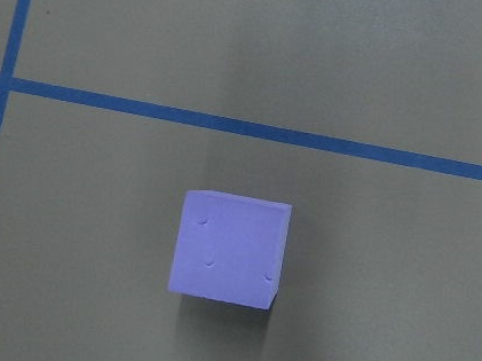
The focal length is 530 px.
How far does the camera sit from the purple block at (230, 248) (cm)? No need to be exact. 31
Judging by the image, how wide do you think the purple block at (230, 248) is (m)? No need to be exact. 0.06
